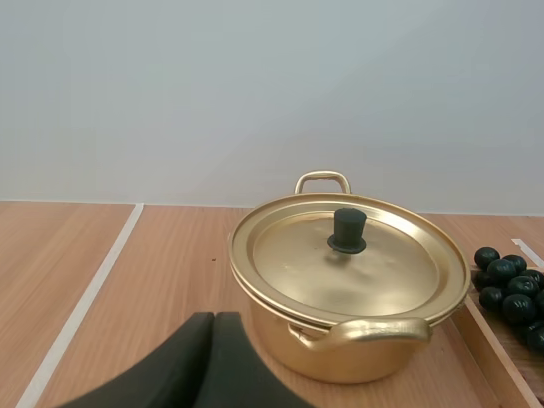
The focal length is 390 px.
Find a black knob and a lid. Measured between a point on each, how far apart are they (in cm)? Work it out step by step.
Black knob: pixel (347, 240), depth: about 27.4 cm
Lid: pixel (329, 265), depth: about 26.5 cm
Gap in the image plane: about 2.2 cm
Depth gap = 27.4 - 26.5 = 0.9 cm
Total distance = sqrt(gap in the image plane^2 + depth gap^2) = sqrt(2.2^2 + 0.9^2) = 2.4 cm
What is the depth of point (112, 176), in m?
0.477
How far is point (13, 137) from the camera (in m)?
0.452
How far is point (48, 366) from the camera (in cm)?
27.4
